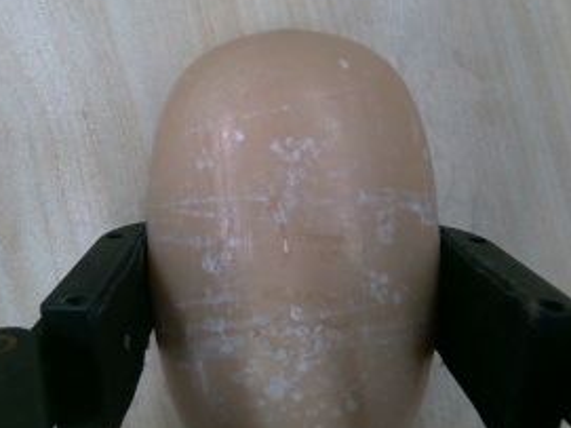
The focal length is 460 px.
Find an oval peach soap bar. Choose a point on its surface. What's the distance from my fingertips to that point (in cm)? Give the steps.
Where the fingertips would meet: at (279, 245), depth ≈ 11.2 cm
Oval peach soap bar: at (296, 241), depth ≈ 6.9 cm
Forward = object depth - fingertip depth = 6.9 - 11.2 = -4.3 cm
Right of the fingertips ≈ -0.1 cm
Down from the fingertips ≈ -0.3 cm
Distance = √(forward² + right² + down²) = √((-4.3)² + (-0.1)² + (-0.3)²) = 4.3 cm
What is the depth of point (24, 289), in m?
0.109
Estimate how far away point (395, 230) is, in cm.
7.2
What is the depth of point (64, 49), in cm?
10.4
